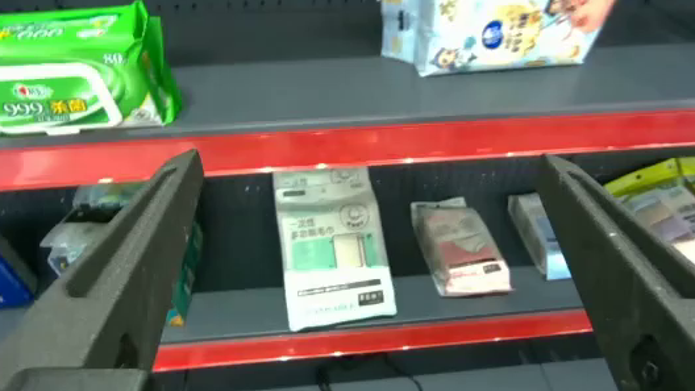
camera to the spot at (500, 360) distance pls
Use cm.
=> 109.1 centimeters
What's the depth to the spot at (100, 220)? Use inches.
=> 25.0 inches
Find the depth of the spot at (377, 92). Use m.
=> 0.476 meters
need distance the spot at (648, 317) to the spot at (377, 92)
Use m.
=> 0.415 meters
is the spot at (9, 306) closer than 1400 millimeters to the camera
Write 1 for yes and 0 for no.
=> 1
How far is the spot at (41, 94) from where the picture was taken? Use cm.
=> 39.2 centimeters
